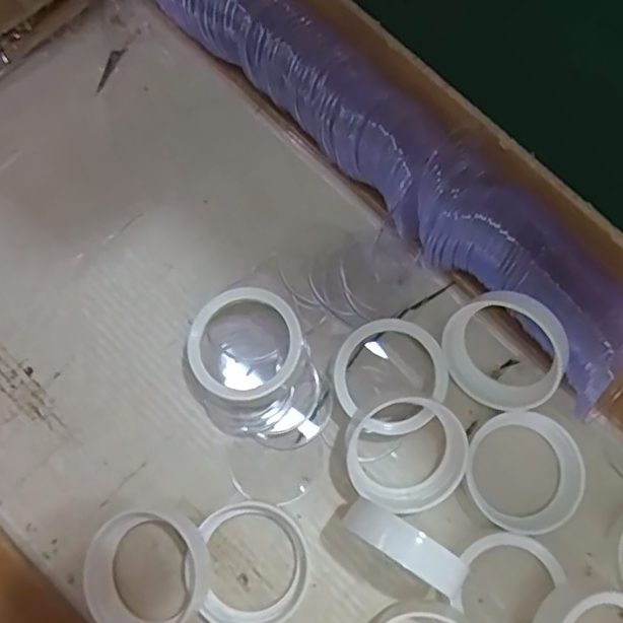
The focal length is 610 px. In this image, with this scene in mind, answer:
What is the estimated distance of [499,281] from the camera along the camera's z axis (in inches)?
10.79

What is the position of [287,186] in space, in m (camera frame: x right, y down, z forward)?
(-0.012, -0.066, 0.320)

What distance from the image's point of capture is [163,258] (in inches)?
12.02

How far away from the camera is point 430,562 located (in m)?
0.24

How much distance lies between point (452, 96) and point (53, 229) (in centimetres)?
20.5

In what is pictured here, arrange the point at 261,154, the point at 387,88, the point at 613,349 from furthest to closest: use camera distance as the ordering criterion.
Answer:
the point at 261,154 > the point at 387,88 > the point at 613,349

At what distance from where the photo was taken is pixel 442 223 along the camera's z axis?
0.27 metres

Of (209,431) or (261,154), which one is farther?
(261,154)

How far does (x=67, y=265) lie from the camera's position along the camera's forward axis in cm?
30.2

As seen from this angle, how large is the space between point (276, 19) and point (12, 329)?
196mm

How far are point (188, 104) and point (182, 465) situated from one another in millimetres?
189

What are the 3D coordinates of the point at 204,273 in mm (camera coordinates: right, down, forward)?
(-53, -19, 305)

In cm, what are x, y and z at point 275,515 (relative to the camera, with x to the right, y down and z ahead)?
(-1.6, 9.0, 27.0)

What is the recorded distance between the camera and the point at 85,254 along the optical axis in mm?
305

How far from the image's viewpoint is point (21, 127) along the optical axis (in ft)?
1.06

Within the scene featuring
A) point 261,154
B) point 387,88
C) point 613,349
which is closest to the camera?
point 613,349

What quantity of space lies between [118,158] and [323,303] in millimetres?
132

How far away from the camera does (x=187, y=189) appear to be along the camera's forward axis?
31.7 cm

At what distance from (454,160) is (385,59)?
6.0 centimetres

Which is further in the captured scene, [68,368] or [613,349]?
[68,368]

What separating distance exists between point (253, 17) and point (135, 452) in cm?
21.6

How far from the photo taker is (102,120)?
324 millimetres
